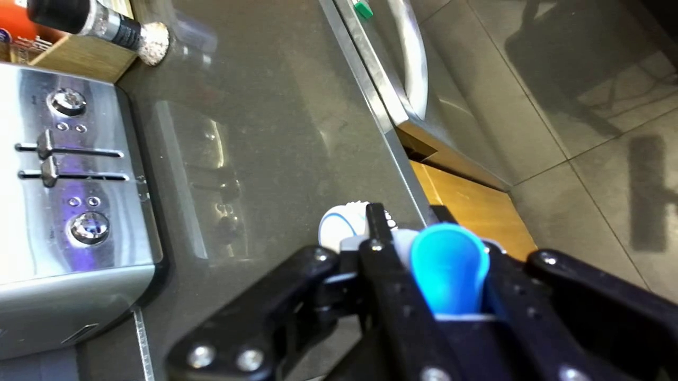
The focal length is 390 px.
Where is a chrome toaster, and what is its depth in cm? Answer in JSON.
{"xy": [81, 255], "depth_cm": 40.0}
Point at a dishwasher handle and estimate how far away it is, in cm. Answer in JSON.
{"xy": [413, 88], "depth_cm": 42.2}
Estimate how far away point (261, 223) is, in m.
0.414
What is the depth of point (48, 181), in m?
0.408
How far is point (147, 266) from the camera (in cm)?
44.7
